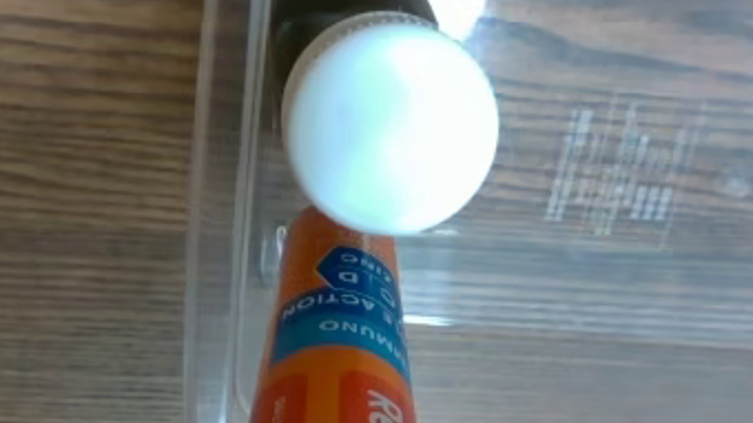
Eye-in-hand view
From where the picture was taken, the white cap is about 9.5 cm away.
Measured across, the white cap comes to 2.9 cm.
